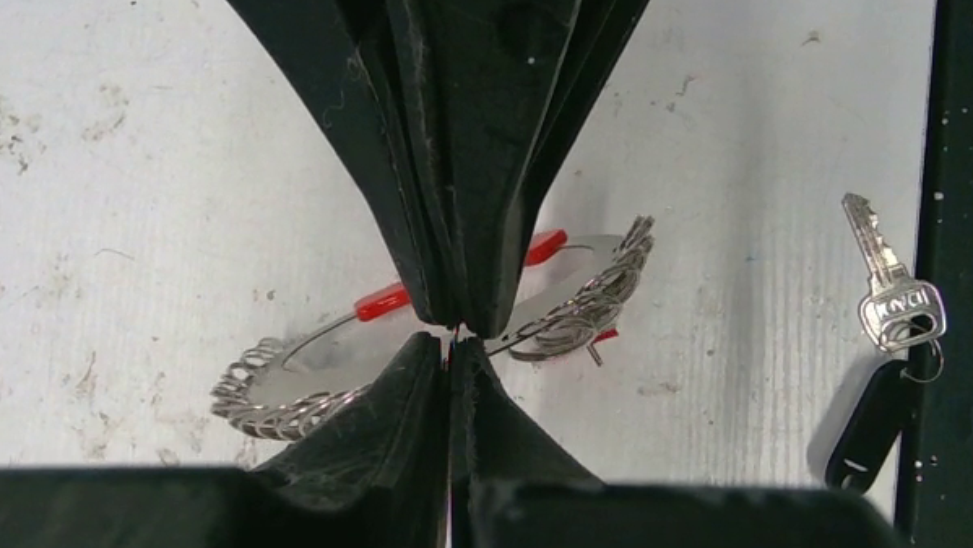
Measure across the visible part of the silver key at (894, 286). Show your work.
Real span ≈ 4.6 cm
Endpoints: (873, 210), (911, 346)
Apparent span = √((911 - 873)² + (346 - 210)²) = 141 px
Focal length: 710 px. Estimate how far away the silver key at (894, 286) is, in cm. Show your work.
Depth = focal length · real span / apparent span = 710 · 4.6 / 141 = 23.2 cm
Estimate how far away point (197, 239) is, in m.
0.27
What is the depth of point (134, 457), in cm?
27.4
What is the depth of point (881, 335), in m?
0.23
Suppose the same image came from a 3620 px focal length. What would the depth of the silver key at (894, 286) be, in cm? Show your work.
Depth = focal length · real span / apparent span = 3620 · 4.6 / 141 = 118.1 cm
